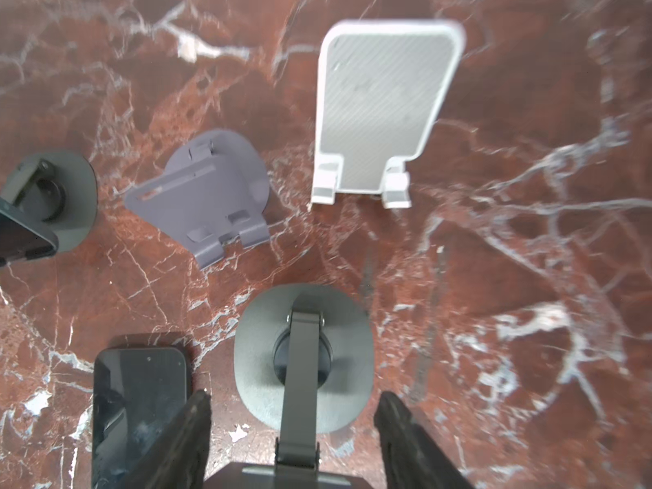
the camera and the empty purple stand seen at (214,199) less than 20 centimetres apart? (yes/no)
Yes.
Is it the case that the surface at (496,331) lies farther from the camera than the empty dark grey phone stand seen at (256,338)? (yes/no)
Yes.
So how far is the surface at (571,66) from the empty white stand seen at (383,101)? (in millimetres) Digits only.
189
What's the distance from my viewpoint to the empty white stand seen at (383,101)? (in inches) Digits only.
6.1
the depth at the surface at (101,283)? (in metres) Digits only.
0.197
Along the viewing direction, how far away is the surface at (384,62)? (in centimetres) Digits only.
13.9
